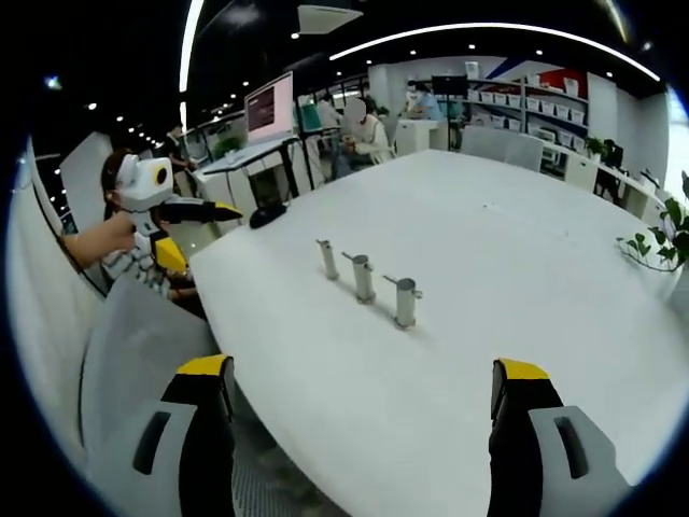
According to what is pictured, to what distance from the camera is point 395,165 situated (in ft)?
2.738

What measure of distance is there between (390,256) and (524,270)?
23.0 cm

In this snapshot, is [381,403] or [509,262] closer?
[381,403]

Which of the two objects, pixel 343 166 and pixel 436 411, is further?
pixel 343 166

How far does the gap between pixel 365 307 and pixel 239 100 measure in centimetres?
598.6

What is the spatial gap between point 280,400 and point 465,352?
0.206 metres

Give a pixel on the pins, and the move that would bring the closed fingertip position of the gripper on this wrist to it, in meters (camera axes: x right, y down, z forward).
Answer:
[364,277], offset (0.006, -0.043, 0.148)

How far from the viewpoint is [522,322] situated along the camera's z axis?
0.226m

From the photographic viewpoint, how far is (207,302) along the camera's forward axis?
33.3cm

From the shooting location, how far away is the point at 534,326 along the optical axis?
0.706 ft

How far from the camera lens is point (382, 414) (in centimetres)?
17.9

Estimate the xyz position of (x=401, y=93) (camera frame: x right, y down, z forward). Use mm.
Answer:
(1129, -4224, 4486)

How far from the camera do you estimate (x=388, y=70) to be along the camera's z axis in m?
4.231

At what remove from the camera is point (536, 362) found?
0.178 metres

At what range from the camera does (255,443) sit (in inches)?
7.51

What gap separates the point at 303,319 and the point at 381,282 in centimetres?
12.2

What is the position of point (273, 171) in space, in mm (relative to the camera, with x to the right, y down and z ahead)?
(-938, -1027, 2343)

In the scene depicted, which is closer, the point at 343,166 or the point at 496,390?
the point at 496,390
